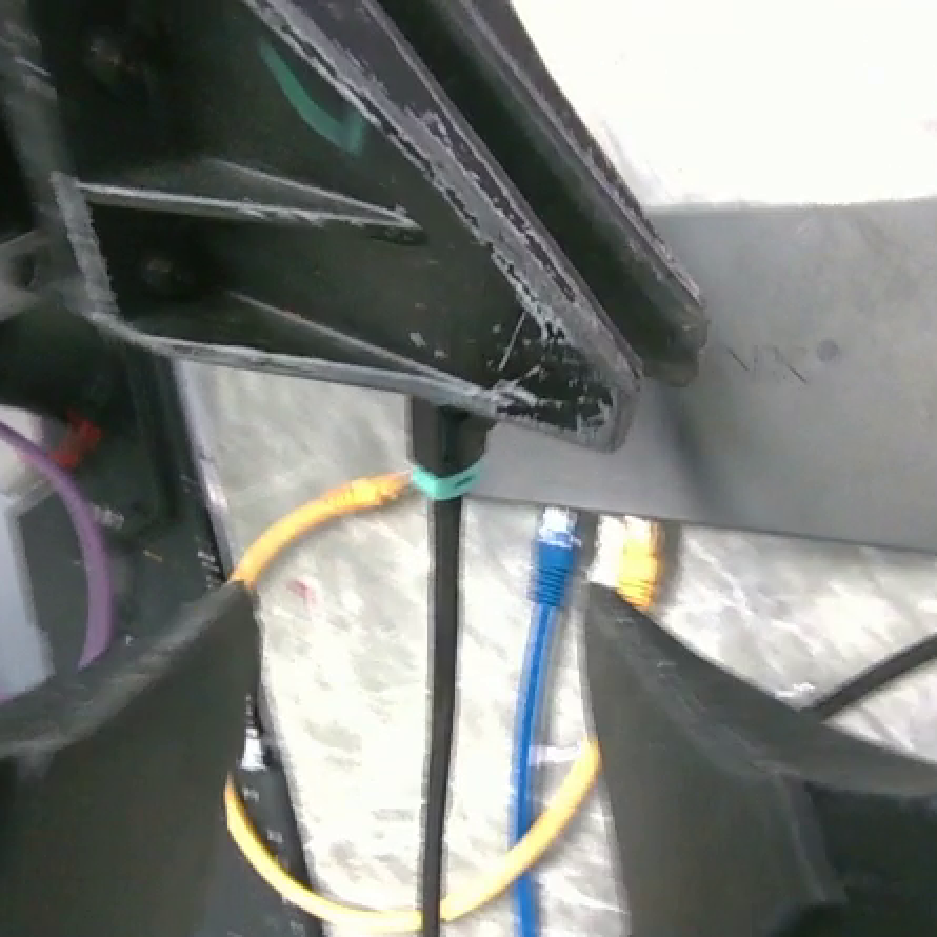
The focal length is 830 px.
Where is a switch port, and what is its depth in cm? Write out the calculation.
Location: (809, 359)
Edges: (709, 525), (750, 206)
Span in pixels = sqrt((750 - 709)**2 + (525 - 206)**2) = 322 px
True span ~ 9.8 cm
Distance from the camera = focal length * true span / span in pixels = 830 * 9.8 / 322 = 25.3 cm
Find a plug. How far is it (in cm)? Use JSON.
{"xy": [443, 447], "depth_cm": 13.5}
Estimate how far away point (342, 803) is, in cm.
33.6
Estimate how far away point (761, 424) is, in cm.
24.4
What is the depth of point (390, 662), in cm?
33.0
